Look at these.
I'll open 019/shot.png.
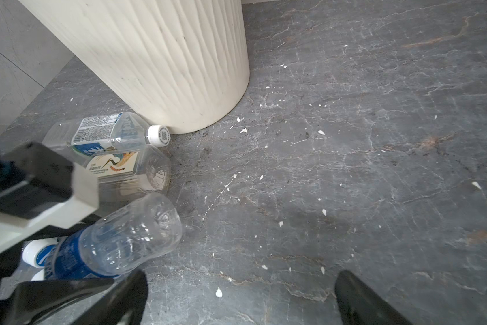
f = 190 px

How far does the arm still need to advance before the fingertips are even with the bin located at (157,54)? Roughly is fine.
Roughly 17 cm

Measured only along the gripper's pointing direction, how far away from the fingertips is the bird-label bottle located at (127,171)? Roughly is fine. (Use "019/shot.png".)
Roughly 15 cm

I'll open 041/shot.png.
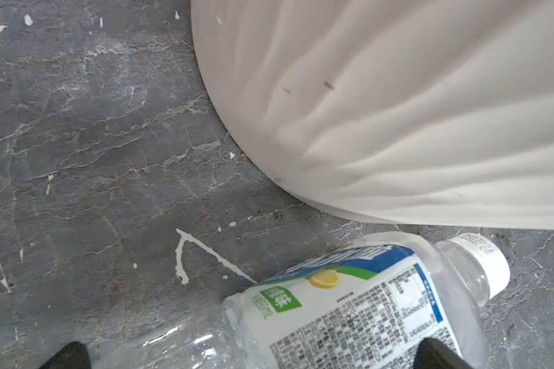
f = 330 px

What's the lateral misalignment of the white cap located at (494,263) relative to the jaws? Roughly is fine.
11 cm right

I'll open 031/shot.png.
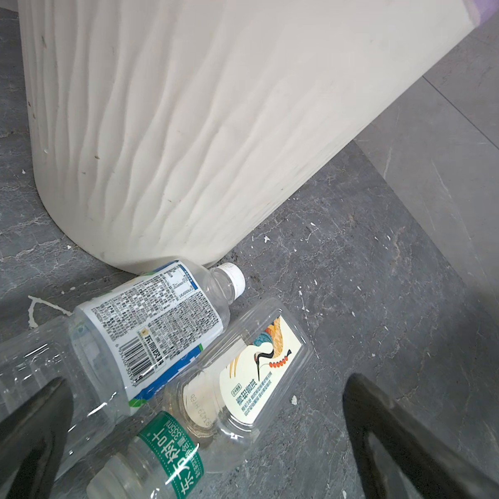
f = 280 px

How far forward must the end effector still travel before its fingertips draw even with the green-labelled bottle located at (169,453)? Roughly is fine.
Roughly 2 cm

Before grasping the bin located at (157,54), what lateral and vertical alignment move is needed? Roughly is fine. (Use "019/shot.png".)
9 cm left / 9 cm up

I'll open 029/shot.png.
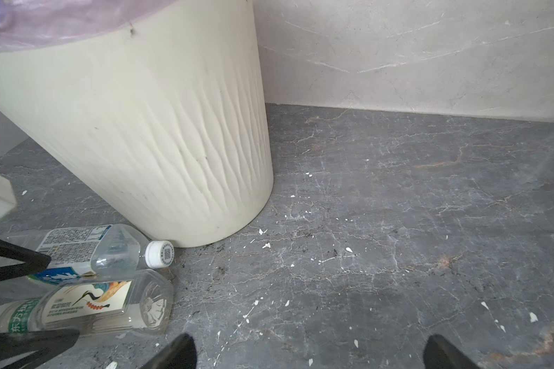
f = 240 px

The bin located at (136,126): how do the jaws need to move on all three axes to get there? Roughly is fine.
13 cm left / 6 cm up / 13 cm forward

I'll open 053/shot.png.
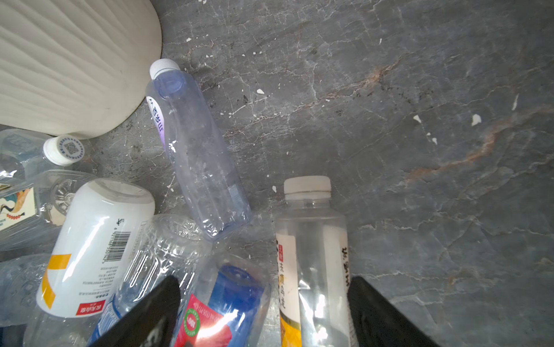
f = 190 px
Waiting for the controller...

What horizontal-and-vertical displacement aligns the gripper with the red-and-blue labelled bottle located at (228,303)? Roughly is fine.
2 cm left / 5 cm down

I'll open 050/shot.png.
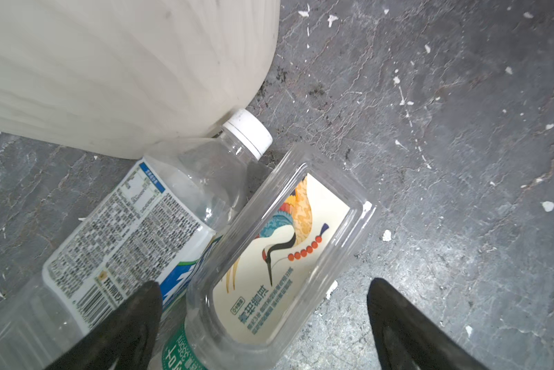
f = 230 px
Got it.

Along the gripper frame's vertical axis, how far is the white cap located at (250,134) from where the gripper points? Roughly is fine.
4 cm up

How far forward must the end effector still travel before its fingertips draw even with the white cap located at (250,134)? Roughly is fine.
Roughly 7 cm

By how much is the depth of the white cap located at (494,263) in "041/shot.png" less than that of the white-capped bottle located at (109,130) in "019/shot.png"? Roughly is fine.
11 cm

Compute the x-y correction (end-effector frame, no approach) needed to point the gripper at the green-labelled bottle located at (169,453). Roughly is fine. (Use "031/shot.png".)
2 cm left / 7 cm down

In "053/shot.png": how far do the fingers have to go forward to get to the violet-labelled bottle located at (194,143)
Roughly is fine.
Roughly 11 cm

